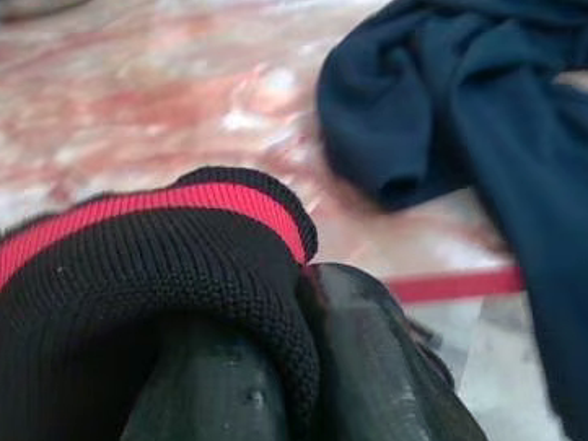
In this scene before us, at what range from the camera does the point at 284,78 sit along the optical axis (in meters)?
0.53

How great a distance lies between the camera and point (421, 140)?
0.37 m

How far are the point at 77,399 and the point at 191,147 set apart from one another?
379mm

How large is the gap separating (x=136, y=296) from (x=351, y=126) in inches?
13.72

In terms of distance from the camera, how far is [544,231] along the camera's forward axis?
322mm

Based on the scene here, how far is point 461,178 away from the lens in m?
0.36

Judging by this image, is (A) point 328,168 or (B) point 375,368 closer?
(B) point 375,368

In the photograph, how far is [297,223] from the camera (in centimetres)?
10.1

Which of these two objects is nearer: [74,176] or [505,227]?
[505,227]

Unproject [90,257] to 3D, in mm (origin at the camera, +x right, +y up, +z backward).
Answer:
(-24, -4, -76)

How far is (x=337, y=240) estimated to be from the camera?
0.34 m

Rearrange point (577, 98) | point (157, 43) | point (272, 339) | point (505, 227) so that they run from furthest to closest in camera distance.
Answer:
point (157, 43), point (577, 98), point (505, 227), point (272, 339)

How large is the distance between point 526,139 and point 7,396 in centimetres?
34.4

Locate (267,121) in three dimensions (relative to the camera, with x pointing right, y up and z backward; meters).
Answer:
(-0.019, 0.070, -0.466)

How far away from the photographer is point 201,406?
6.0 centimetres

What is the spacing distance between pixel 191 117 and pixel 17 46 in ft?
1.18

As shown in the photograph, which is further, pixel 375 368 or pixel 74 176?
pixel 74 176

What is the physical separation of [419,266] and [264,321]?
0.26m

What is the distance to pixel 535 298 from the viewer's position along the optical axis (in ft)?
1.03

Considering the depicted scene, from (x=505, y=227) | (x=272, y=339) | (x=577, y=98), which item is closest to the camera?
(x=272, y=339)

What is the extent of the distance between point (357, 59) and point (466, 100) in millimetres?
99

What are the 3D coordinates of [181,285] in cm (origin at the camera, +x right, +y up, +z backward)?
(-1.2, -0.7, -7.0)

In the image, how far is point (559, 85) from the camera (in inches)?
16.85
